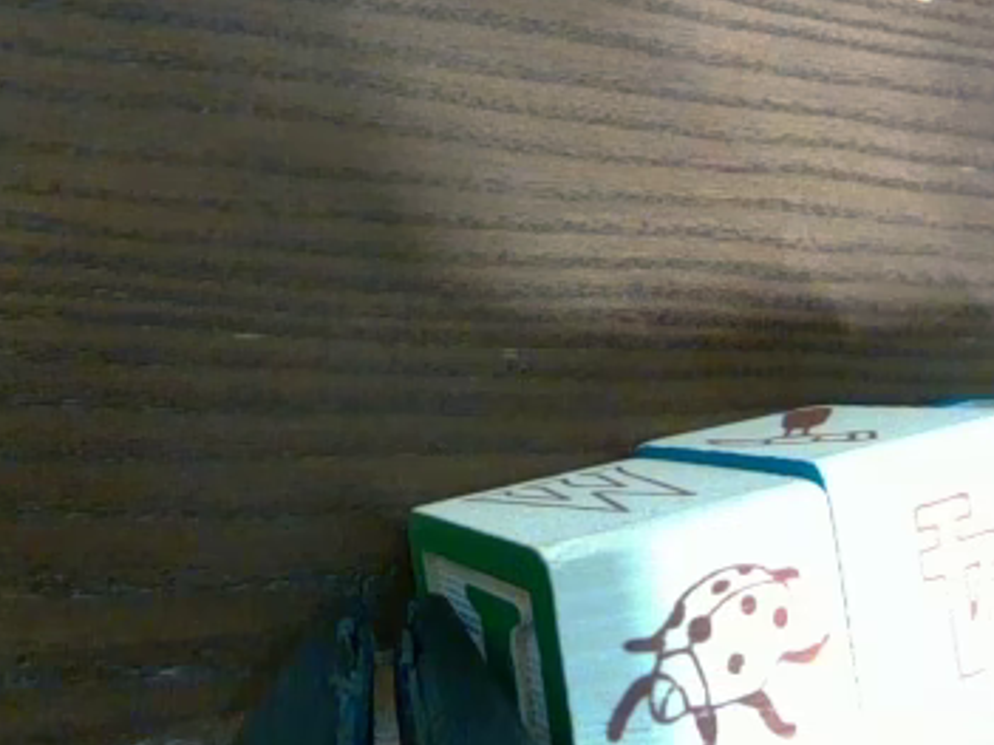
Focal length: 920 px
Query: distance left right from fingers to the ladybird block at pixel (635, 573)? Answer in a sentence.
Result: The sideways correction needed to align the end effector with the ladybird block at pixel (635, 573) is 2.0 centimetres right.
